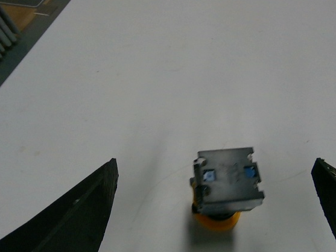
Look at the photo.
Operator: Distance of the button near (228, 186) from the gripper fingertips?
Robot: Measured at the fingertips, my distance to the button near (228, 186) is 1.9 cm.
